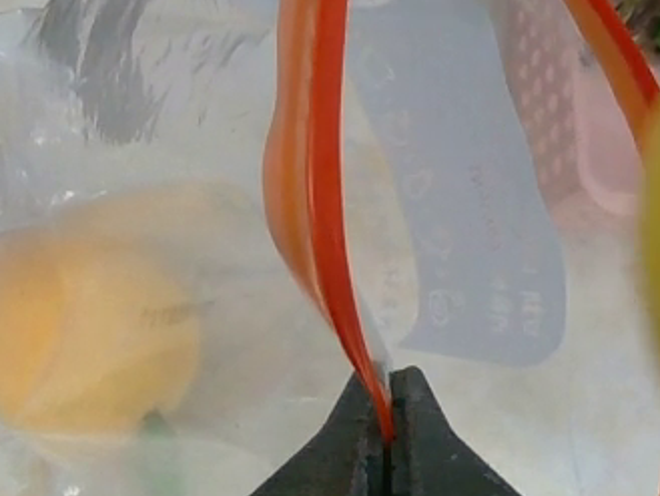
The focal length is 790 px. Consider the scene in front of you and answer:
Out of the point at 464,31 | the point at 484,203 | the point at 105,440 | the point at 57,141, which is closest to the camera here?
the point at 105,440

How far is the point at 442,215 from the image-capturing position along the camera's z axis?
15.53 inches

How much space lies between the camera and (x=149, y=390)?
1.116 feet

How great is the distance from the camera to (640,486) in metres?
0.376

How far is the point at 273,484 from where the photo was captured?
0.091m

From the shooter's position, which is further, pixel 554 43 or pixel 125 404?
pixel 554 43

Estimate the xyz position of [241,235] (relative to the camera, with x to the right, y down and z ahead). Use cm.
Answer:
(-4.1, -0.5, 37.2)

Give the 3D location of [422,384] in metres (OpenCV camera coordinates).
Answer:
(0.016, 0.024, 0.137)

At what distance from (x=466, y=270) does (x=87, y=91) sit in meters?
0.198

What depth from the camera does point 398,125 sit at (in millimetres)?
404

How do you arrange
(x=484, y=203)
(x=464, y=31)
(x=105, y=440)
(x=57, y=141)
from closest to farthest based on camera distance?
1. (x=105, y=440)
2. (x=57, y=141)
3. (x=484, y=203)
4. (x=464, y=31)

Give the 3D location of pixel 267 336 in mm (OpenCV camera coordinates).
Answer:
(-28, 41, 362)

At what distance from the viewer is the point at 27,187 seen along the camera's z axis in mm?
357

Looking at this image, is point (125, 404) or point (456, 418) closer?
point (125, 404)

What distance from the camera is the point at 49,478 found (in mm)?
329

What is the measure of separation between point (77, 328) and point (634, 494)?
0.905 feet

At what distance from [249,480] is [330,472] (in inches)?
10.35

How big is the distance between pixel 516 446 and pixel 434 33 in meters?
0.220

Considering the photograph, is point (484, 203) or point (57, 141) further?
point (484, 203)

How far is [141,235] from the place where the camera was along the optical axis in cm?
36.0

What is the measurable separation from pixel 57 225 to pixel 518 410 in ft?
0.753

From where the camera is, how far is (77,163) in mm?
364

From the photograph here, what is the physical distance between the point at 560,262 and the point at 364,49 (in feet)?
0.491
